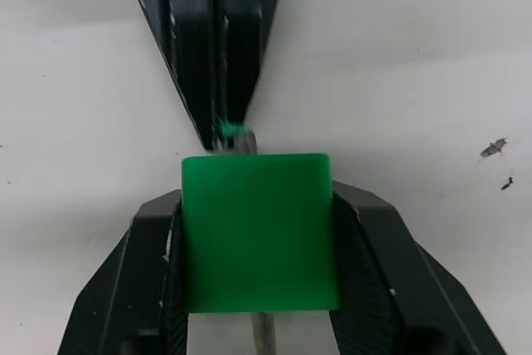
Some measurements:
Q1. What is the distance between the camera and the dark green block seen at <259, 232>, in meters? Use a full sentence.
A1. The range from the camera to the dark green block seen at <259, 232> is 0.08 meters.

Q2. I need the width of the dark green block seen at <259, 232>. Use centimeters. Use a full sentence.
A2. A grasp on the dark green block seen at <259, 232> requires a jaw opening of about 3 centimeters.

